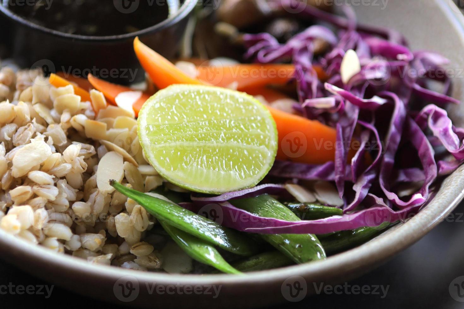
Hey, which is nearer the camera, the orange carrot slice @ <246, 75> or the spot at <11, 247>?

the spot at <11, 247>

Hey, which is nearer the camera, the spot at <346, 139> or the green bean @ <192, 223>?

the green bean @ <192, 223>

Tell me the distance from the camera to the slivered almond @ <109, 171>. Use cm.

20.8 centimetres

